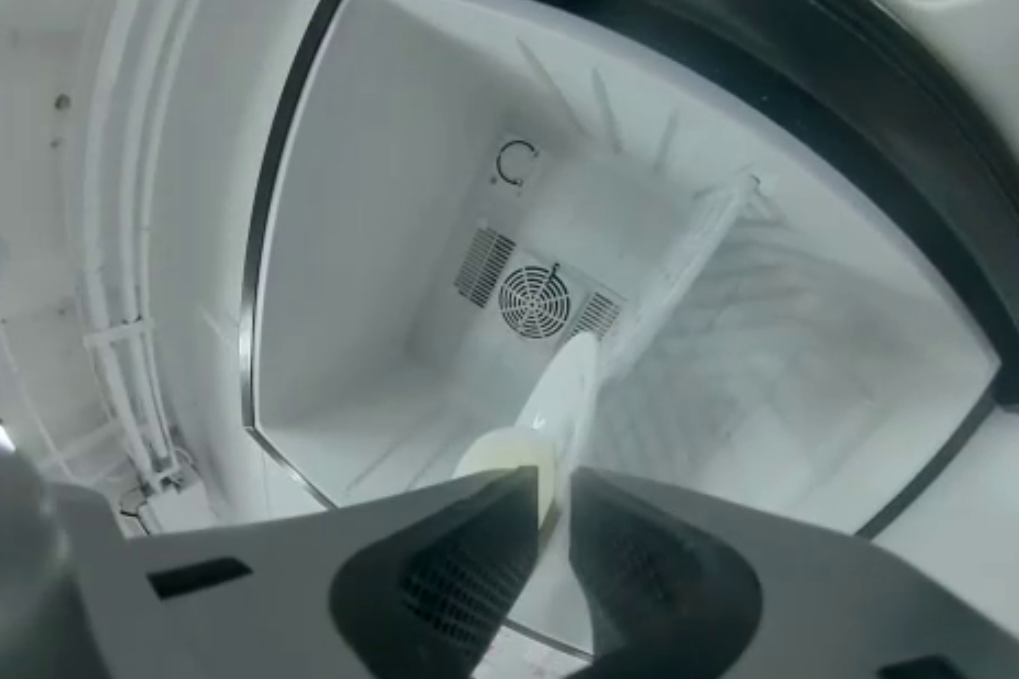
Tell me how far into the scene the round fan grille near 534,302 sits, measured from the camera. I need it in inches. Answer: It's about 13.9 in away.
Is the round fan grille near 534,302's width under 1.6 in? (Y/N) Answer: N
